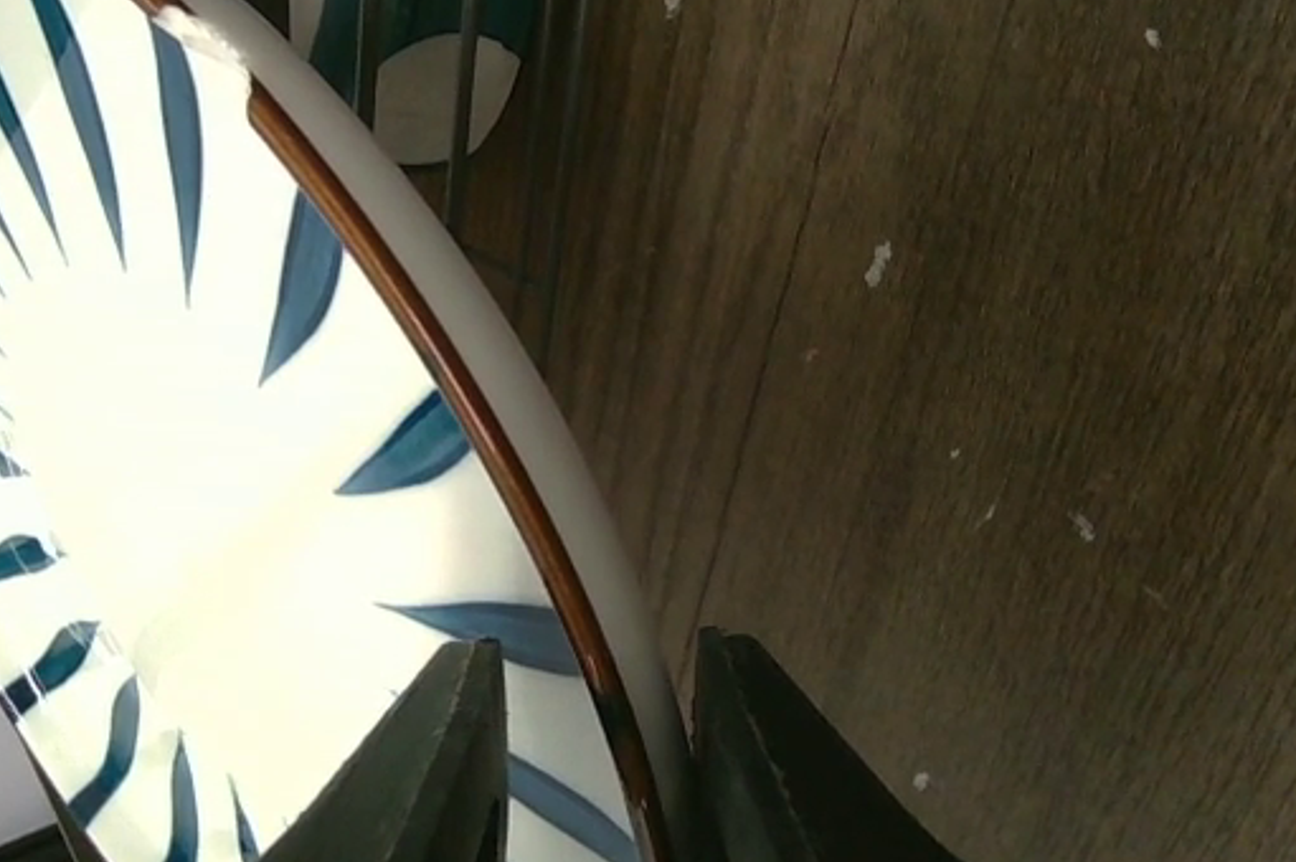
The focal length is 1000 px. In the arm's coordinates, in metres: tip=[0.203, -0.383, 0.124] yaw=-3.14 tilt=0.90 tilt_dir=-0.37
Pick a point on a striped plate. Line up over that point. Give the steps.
Striped plate: pixel (219, 439)
Spot straight below the gripper: (1105, 469)
Gap right in the image ≈ -0.073 m
Gap up in the image ≈ 0.013 m
Image right, in the arm's axes = (cos(yaw), sin(yaw)) = (cos(-3.14), sin(-3.14)) = (-1.000, -0.002)
Image up, in the arm's axes = (-sin(yaw), cos(yaw)) = (0.002, -1.000)
Move = gap right * image right + gap up * image up = -0.073 * (-1.000, -0.002) + 0.013 * (0.002, -1.000) = (0.073, -0.013) m
New position = tip + move = (0.203, -0.383) + (0.073, -0.013) = (0.276, -0.396) m
Distance to move = sqrt(0.073^2 + (-0.013)^2) = 0.074 m
Lined up before the move (within 0.02 m)? 0.074 >= 0.02, so no
